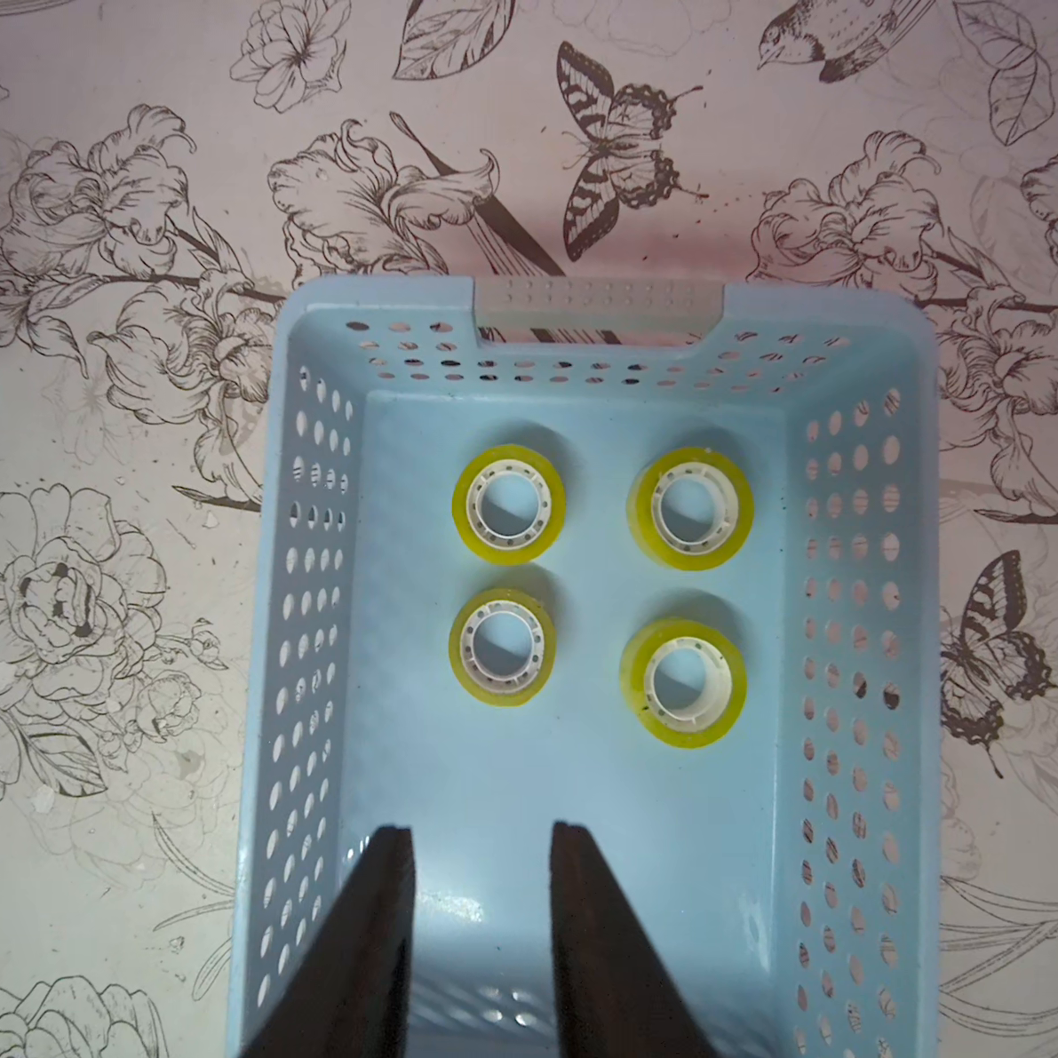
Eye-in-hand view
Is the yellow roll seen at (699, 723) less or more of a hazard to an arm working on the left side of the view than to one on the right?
Less.
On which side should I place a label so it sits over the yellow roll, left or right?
Right.
